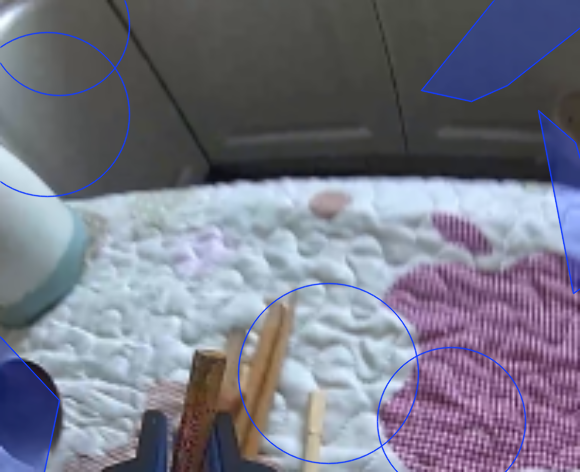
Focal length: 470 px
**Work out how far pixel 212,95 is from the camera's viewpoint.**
924 millimeters

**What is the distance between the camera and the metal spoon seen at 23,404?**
173 millimeters

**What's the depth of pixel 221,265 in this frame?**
270 millimeters

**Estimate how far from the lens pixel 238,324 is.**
242 millimeters

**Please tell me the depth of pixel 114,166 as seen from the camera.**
787 millimeters

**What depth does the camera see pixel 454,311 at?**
215 millimeters

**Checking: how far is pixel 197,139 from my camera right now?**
1043 millimeters

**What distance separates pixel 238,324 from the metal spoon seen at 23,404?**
117 millimeters

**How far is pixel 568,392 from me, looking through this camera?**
175 millimeters

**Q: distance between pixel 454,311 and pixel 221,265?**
133 millimeters

